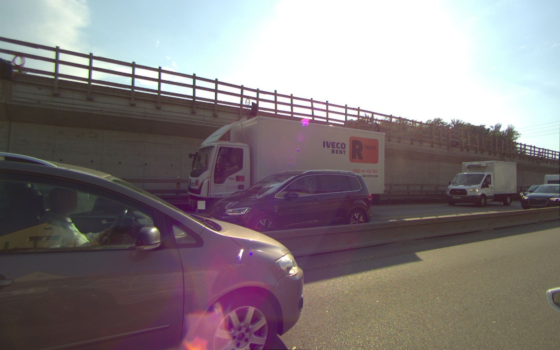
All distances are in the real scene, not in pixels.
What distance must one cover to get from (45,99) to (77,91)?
1.10m

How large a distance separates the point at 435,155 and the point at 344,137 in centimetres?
1877

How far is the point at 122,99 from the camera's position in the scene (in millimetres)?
12772

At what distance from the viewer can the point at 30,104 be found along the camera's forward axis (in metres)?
11.2

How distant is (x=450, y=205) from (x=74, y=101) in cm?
1903

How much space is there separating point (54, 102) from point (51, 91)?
404 mm

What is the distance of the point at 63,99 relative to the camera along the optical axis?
11.7 m

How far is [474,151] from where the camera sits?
28629mm

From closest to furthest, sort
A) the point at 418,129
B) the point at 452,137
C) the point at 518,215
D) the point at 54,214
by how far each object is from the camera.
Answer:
the point at 54,214 → the point at 518,215 → the point at 418,129 → the point at 452,137

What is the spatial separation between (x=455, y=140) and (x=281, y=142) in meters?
22.3

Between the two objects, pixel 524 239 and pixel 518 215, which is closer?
pixel 524 239

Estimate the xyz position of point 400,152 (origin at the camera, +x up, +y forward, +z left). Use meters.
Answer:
(1.95, 23.58, -9.72)

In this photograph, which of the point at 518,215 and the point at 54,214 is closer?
the point at 54,214

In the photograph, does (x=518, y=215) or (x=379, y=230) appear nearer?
(x=379, y=230)

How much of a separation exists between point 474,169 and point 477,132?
12198 mm

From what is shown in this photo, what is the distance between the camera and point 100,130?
13.2 metres

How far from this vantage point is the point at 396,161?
78.4 ft

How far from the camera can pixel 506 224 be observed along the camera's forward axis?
9.72m

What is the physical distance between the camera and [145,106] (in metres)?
13.3

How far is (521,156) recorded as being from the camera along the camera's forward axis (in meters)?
34.2

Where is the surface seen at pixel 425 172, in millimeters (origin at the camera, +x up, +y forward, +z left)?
(409, 26120, -13079)

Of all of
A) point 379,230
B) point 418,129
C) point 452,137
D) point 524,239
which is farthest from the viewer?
point 452,137

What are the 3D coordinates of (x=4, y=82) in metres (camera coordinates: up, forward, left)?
(3.43, 10.80, 10.45)
